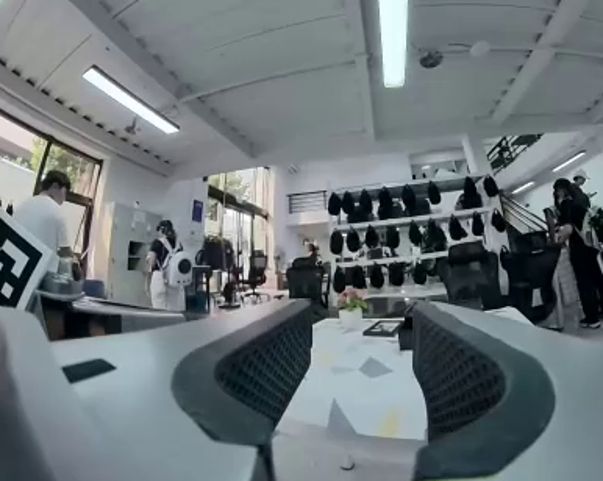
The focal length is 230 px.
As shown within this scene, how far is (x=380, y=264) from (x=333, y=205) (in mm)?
844

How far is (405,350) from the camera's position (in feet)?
1.887

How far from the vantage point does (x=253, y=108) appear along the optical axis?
103.01 inches

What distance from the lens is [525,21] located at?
86.8cm

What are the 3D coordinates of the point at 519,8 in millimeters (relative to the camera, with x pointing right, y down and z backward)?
(1674, -1822, -785)

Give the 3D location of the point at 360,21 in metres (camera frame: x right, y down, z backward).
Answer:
(0.347, -1.569, -1.214)

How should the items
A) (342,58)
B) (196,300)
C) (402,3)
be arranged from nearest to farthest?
(402,3) < (342,58) < (196,300)

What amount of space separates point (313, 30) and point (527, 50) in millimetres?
2185

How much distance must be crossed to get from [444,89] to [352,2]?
5.374ft

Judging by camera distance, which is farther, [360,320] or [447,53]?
[447,53]

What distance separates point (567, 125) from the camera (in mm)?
1880

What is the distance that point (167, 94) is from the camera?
2206mm

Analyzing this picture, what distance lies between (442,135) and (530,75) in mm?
1416

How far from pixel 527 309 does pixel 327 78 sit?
2.841 metres

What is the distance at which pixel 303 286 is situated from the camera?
10.389 feet

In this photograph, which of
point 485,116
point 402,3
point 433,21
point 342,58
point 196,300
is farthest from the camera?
point 196,300

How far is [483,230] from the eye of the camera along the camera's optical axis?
2046mm

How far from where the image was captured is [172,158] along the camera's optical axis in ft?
13.285

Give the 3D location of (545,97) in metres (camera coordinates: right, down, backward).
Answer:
(3.218, -1.799, -1.702)

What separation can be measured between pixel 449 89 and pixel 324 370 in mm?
2973

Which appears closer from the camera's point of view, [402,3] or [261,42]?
[402,3]

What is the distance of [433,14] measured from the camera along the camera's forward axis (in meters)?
1.127

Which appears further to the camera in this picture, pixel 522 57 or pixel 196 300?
pixel 196 300
